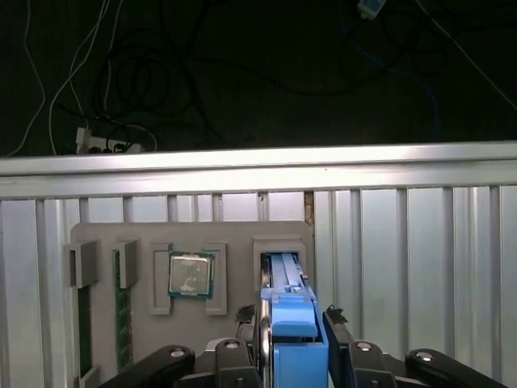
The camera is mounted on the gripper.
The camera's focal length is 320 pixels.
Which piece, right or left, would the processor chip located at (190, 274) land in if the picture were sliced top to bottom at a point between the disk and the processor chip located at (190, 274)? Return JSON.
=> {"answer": "left"}
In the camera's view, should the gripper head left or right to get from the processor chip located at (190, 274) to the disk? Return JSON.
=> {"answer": "right"}
